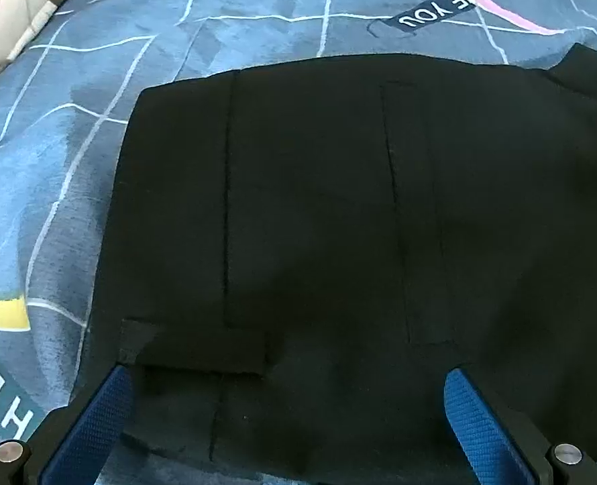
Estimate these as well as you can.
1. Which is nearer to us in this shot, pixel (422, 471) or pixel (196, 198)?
Pixel (422, 471)
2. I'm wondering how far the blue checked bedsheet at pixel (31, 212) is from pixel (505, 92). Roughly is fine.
25 cm
